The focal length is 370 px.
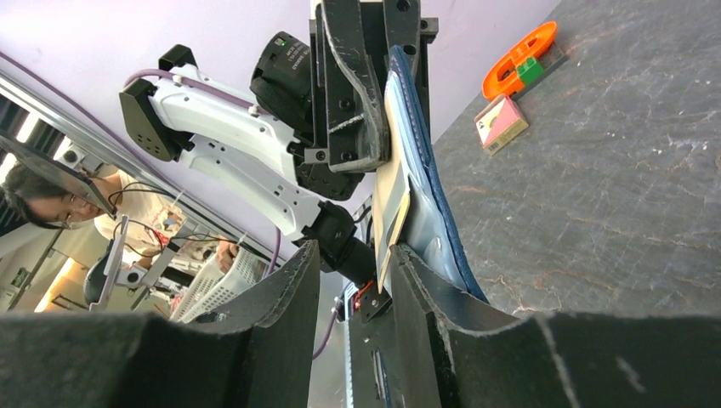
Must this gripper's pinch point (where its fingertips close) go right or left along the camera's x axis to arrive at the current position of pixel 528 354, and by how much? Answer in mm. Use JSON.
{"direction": "right", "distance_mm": 18}

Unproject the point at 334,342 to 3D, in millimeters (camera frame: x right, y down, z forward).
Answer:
(-38, 215, 575)

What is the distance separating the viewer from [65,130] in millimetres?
755

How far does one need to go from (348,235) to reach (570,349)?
529 millimetres

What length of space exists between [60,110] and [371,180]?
675 millimetres

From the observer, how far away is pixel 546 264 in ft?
1.105

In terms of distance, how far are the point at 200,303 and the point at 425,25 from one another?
0.804m

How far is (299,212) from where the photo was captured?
1.695ft

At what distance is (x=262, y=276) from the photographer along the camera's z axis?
2.911 feet

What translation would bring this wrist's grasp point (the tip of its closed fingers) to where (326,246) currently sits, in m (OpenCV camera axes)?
(-0.046, 0.044, 0.386)

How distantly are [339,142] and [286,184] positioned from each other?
12.54 inches

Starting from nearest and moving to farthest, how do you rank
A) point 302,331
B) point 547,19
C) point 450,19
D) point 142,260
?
1. point 302,331
2. point 547,19
3. point 450,19
4. point 142,260

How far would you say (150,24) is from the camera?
71.4cm

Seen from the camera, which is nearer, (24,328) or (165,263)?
(24,328)

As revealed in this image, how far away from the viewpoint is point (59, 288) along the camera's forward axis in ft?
15.484

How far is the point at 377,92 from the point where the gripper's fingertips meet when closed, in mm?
69

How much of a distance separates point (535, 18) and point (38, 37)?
0.992m

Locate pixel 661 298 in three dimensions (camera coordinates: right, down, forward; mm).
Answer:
(202, 62, 243)

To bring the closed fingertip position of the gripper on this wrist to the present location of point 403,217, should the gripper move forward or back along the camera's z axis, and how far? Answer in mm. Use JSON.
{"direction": "back", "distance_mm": 23}

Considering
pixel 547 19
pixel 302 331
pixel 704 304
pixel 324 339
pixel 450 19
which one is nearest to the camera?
pixel 302 331

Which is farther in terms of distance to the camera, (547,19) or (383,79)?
(547,19)

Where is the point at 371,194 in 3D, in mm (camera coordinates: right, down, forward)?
(30, -26, 887)

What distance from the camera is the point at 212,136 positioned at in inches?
15.99

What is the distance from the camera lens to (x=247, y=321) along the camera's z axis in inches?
2.75

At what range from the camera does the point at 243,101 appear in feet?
1.259

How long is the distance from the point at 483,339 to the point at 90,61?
937 mm

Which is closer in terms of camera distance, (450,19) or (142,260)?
(450,19)
